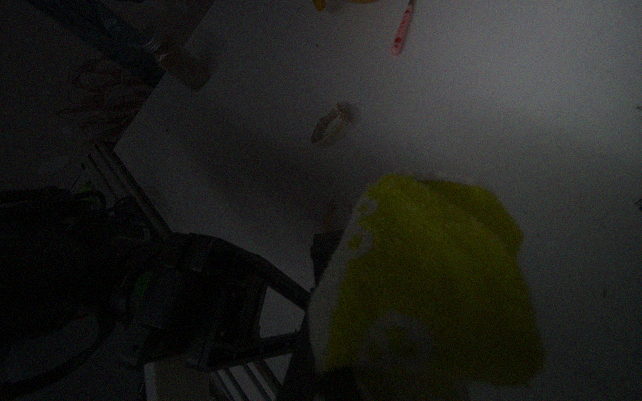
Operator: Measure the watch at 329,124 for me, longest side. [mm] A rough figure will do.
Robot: 70 mm
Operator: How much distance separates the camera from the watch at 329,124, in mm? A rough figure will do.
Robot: 383 mm
